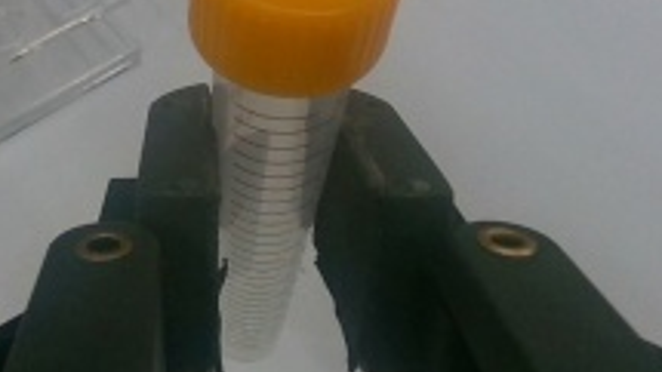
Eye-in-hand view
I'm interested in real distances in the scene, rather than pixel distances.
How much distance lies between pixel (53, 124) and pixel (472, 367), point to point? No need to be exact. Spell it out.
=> Seven inches
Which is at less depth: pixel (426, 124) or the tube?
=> The tube
